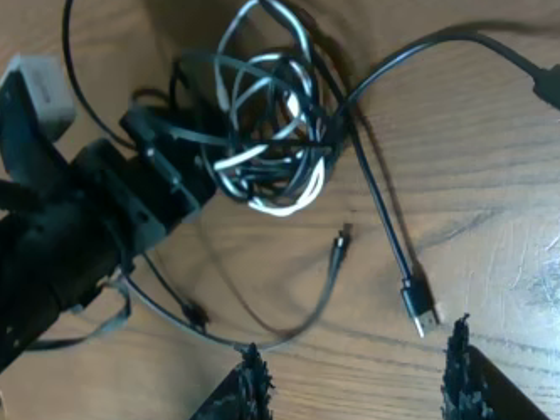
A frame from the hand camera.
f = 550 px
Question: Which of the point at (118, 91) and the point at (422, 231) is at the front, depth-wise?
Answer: The point at (422, 231) is the nearer one.

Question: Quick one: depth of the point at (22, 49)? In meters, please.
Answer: Depth: 0.585 meters.

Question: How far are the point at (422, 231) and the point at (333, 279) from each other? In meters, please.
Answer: Roughly 0.080 meters.

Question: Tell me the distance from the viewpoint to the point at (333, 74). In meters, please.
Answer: I'd say 0.320 meters.

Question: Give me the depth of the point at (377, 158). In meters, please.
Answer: Roughly 0.313 meters from the viewpoint.

